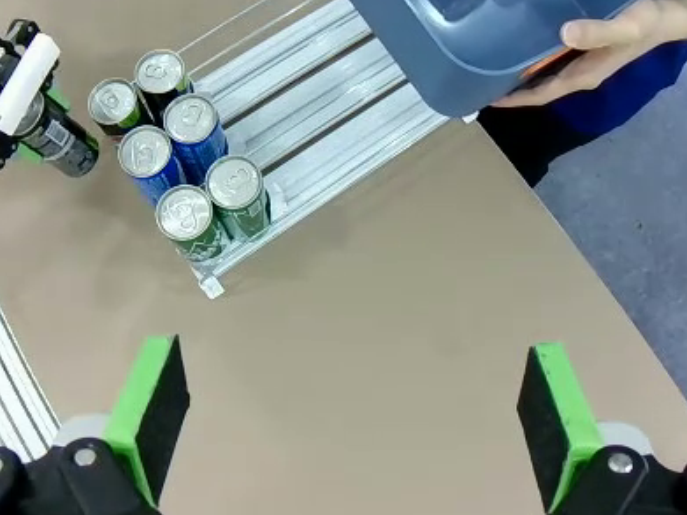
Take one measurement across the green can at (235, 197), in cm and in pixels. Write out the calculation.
Actual size ≈ 4.6 cm
Endpoints: (216, 207), (262, 185)
Size in the image = √((262 − 216)² + (207 − 185)²) = 51 px
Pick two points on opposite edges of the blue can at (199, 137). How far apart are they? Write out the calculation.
Actual size ≈ 4.8 cm
Endpoints: (174, 147), (222, 129)
Size in the image = √((222 − 174)² + (147 − 129)²) = 51 px
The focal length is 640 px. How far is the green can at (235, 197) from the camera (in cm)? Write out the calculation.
Distance = focal length × actual size ÷ size in the image = 640 × 4.6 ÷ 51 = 57.7 cm
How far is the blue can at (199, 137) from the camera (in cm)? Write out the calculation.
Distance = focal length × actual size ÷ size in the image = 640 × 4.8 ÷ 51 = 60.2 cm
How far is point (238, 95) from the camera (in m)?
0.746
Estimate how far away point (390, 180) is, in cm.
72.3
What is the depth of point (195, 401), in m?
0.634
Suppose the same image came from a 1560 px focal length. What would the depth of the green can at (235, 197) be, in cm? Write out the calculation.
Distance = focal length × actual size ÷ size in the image = 1560 × 4.6 ÷ 51 = 140.7 cm
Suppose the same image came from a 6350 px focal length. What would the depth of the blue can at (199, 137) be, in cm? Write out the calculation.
Distance = focal length × actual size ÷ size in the image = 6350 × 4.8 ÷ 51 = 597.6 cm
